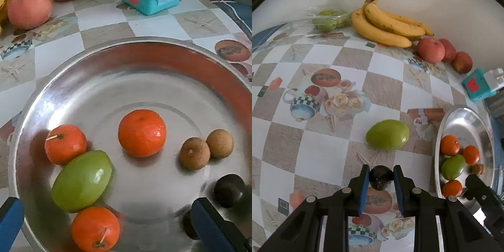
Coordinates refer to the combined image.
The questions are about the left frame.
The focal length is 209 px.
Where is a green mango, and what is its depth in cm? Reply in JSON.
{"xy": [82, 181], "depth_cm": 14.9}
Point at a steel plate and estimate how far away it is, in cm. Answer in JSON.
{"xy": [226, 70], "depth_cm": 16.3}
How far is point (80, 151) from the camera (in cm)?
17.0
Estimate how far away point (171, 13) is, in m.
0.243
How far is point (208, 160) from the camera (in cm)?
15.2
